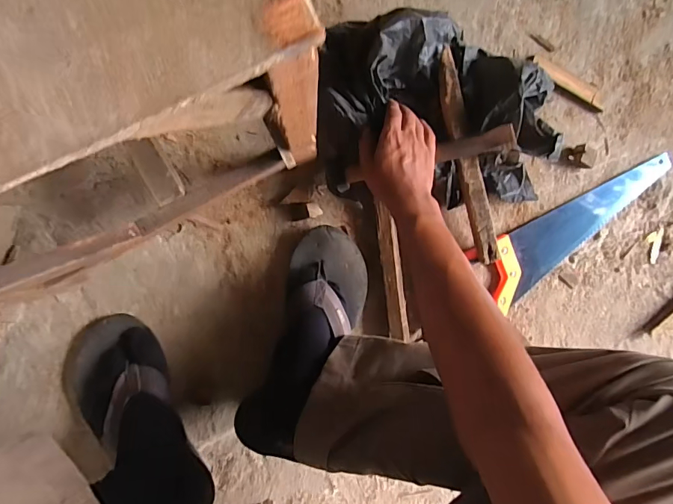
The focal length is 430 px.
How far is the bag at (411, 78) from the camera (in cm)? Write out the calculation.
Edges: (317, 137), (562, 137)
Physical size ≈ 33.3 cm
Size in pixels = 562 − 317 = 245 px
Distance = focal length × physical size ÷ size in pixels = 430 × 33.3 ÷ 245 = 58.4 cm
